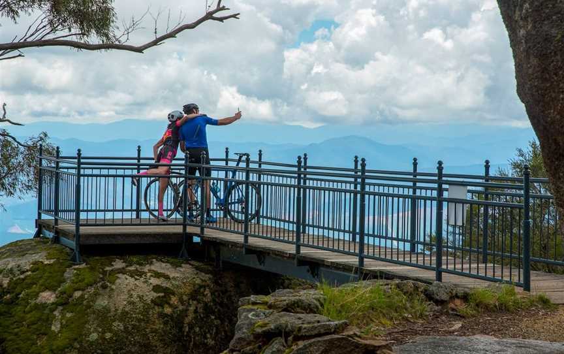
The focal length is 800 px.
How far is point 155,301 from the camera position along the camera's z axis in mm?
13914

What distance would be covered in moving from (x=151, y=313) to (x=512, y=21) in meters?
9.61

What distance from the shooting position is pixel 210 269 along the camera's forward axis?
15125mm

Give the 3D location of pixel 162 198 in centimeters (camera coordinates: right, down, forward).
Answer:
(-236, 42, 1580)

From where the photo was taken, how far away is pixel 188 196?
15.7 meters

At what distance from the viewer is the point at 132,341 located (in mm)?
13430

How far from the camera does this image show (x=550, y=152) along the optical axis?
218 inches

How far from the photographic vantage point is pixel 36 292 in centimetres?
1408

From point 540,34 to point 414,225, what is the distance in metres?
6.64

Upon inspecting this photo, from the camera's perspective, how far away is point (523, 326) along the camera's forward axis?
7.92 m

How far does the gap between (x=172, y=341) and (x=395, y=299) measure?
6705 mm

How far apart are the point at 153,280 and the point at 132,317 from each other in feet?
3.05

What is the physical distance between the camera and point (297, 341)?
633 cm

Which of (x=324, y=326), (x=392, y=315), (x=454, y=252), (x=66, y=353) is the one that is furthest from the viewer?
(x=66, y=353)

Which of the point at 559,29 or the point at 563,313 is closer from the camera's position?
the point at 559,29

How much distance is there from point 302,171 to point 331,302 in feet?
16.5

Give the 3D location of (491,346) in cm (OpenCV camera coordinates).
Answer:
(167, 135, 634)

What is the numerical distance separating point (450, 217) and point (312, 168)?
6.20m

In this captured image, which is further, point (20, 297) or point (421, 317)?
point (20, 297)

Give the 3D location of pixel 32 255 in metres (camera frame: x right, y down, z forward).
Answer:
(-4.81, 1.50, 15.34)

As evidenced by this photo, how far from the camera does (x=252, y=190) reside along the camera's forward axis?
14.4 metres

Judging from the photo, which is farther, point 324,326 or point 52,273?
point 52,273

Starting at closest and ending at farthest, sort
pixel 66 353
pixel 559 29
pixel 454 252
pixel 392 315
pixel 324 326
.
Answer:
1. pixel 559 29
2. pixel 324 326
3. pixel 392 315
4. pixel 454 252
5. pixel 66 353
